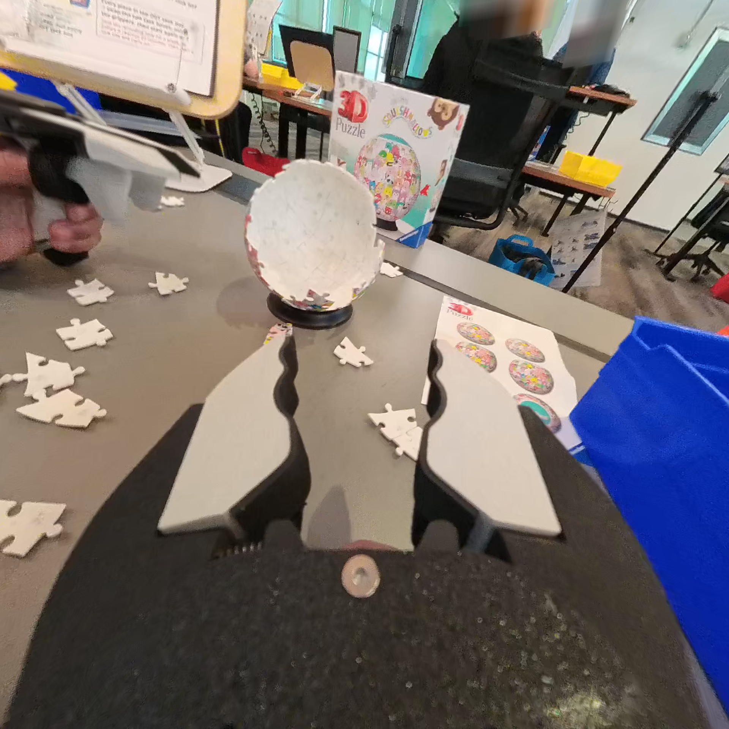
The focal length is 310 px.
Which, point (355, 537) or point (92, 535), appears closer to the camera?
point (92, 535)

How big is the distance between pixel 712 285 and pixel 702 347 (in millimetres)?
4725

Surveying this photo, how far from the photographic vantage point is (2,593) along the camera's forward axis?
128mm

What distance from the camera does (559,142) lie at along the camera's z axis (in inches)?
124.10

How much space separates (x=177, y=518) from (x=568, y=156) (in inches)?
96.44

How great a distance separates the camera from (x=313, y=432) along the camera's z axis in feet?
0.713

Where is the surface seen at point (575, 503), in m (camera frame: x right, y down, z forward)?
(0.044, 0.029, 0.064)

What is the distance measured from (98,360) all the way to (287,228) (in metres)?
0.196

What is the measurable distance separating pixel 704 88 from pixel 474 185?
0.809 m

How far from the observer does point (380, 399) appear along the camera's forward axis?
254 millimetres

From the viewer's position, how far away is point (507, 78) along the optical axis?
45.96 inches

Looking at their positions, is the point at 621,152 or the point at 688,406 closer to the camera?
the point at 688,406

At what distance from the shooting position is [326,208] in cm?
31.0

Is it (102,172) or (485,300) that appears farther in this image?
(485,300)

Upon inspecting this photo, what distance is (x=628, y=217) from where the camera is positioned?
448.7 cm

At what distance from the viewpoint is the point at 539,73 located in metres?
1.184

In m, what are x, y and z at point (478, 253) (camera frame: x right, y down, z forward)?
(0.965, -0.936, 2.586)
